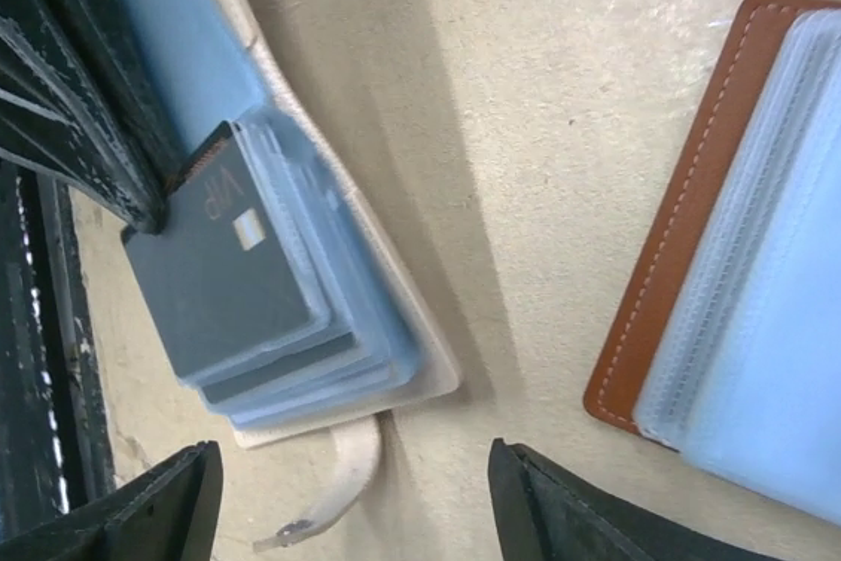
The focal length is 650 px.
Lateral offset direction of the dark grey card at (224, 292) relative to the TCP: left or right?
left
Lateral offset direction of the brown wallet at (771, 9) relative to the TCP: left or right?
right
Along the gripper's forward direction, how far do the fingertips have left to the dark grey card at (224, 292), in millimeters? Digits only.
56
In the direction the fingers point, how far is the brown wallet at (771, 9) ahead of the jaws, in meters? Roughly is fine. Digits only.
0.06
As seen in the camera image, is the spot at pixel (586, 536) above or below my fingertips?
below
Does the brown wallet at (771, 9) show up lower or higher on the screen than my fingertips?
higher
